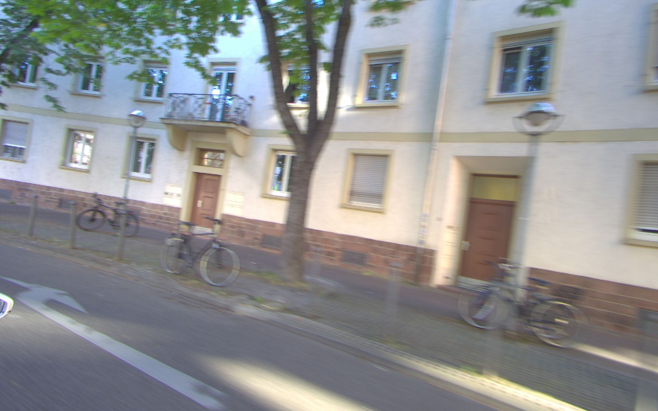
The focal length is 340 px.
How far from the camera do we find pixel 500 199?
8.88m

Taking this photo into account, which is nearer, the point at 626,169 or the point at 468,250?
the point at 626,169

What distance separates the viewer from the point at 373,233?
32.4ft

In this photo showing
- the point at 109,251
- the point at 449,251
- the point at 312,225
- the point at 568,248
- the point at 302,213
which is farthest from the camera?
the point at 312,225

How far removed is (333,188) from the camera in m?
10.6

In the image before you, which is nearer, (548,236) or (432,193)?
(548,236)

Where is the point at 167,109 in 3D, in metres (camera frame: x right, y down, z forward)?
(-6.36, -3.94, 13.15)

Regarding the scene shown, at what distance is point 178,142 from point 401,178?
27.5ft

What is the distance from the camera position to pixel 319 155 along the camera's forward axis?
692 cm

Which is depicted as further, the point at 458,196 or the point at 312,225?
the point at 312,225

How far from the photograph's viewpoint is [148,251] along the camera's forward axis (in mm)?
8504

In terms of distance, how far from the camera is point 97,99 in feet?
45.6

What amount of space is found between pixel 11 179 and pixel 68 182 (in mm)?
2609

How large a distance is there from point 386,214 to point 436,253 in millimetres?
1750

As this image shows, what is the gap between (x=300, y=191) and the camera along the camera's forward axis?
22.6ft

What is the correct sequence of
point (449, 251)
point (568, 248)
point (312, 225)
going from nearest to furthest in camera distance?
point (568, 248) < point (449, 251) < point (312, 225)

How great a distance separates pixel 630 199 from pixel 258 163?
10013 mm

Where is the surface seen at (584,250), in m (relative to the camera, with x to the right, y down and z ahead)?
(5.44, 0.74, 7.24)

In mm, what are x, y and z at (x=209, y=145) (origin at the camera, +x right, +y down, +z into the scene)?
(-4492, -2499, 12578)

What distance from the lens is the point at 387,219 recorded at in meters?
9.71

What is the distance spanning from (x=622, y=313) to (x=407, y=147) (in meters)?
5.92

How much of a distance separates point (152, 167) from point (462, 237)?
454 inches

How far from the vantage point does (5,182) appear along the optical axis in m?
14.1
